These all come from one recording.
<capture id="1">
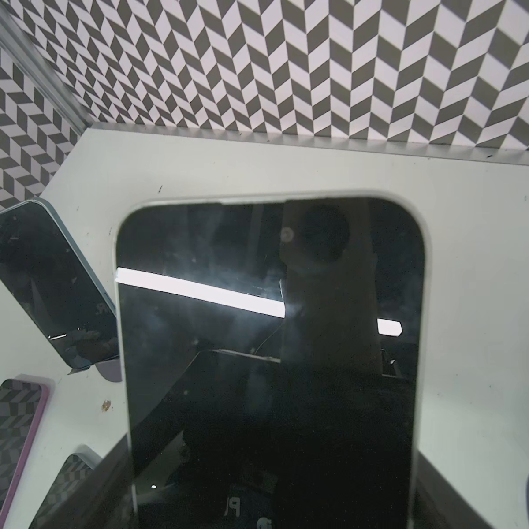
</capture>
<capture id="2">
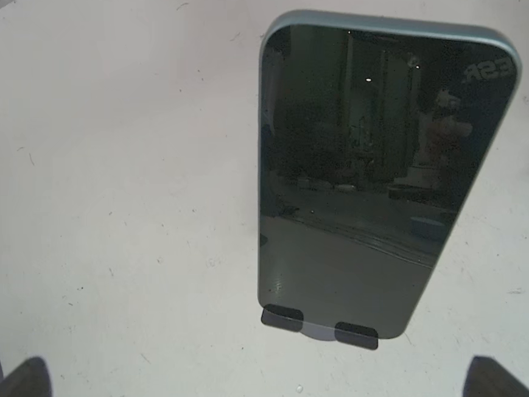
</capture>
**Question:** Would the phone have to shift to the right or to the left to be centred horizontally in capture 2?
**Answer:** left

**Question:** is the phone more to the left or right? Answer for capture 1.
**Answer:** left

